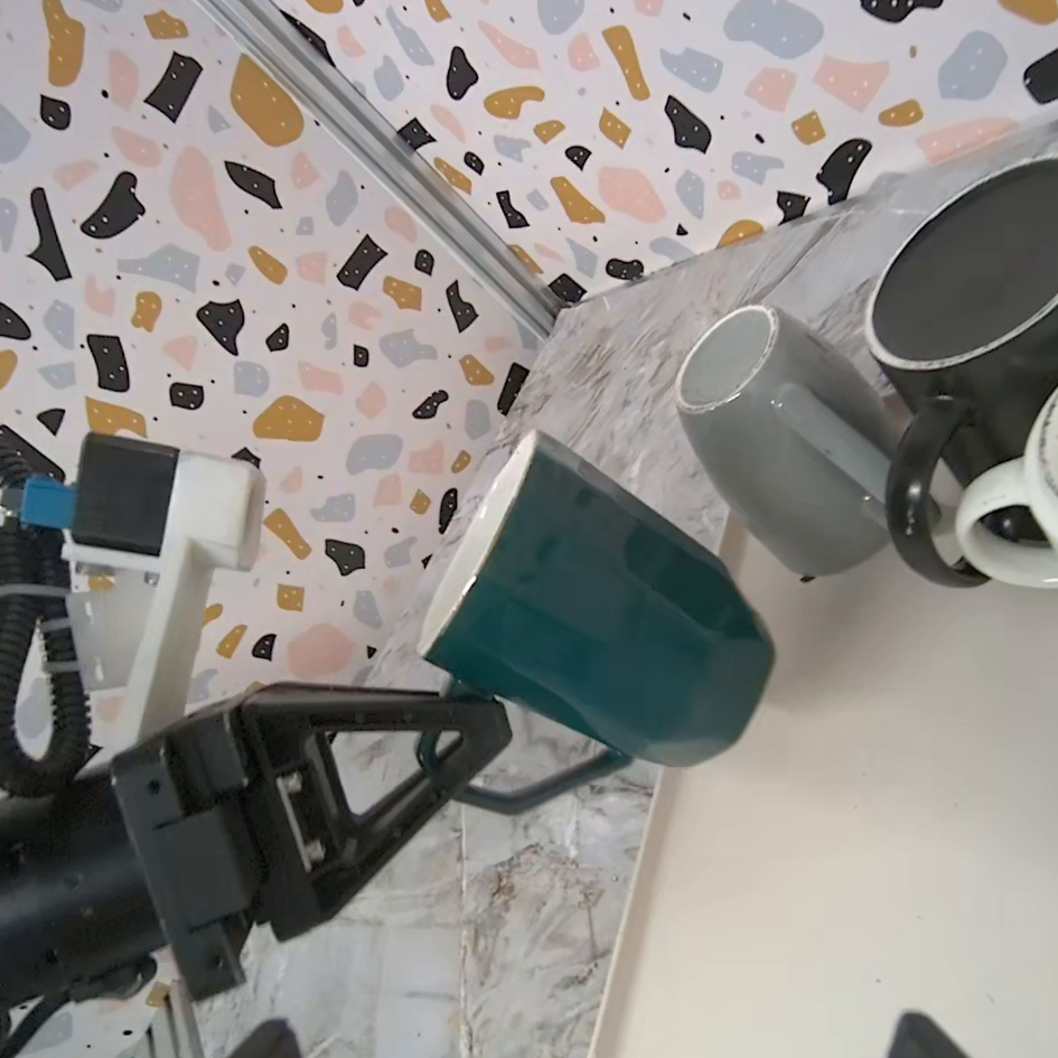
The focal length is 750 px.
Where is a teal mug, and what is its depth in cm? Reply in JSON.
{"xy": [590, 620], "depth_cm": 24.5}
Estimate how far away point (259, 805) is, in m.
0.211
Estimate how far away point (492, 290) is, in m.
0.794
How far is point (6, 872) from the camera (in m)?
0.203
